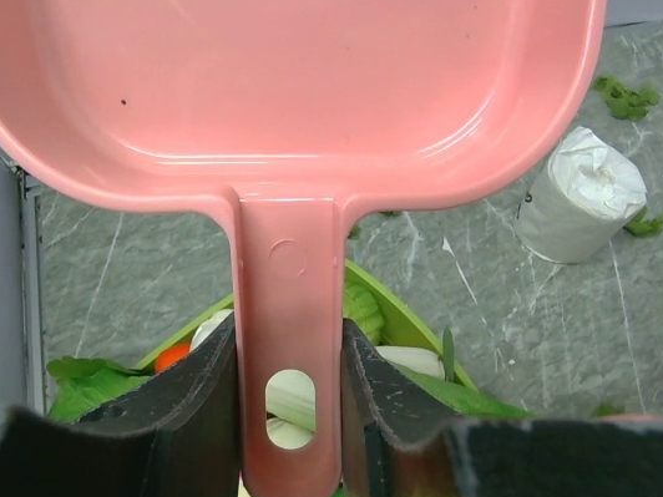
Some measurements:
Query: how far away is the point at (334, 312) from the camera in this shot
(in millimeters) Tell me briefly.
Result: The camera depth at the point at (334, 312) is 121 mm.
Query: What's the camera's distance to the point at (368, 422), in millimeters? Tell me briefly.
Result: The depth of the point at (368, 422) is 75 mm.
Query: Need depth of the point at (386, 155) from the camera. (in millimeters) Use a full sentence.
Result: The z-distance from the camera to the point at (386, 155) is 139 mm.
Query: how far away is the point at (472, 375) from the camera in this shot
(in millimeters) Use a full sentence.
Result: Measured from the camera, the point at (472, 375) is 550 mm away.
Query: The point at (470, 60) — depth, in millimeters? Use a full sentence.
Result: The point at (470, 60) lies at roughly 132 mm from the camera.
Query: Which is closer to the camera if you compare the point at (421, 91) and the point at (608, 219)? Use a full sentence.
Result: Of the point at (421, 91) and the point at (608, 219), the lower depth value goes to the point at (421, 91).
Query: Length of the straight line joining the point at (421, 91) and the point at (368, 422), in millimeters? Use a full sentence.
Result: The point at (421, 91) and the point at (368, 422) sit about 93 mm from each other.
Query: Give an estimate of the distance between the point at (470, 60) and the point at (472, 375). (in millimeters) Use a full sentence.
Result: The 3D distance between the point at (470, 60) and the point at (472, 375) comes to 477 mm.
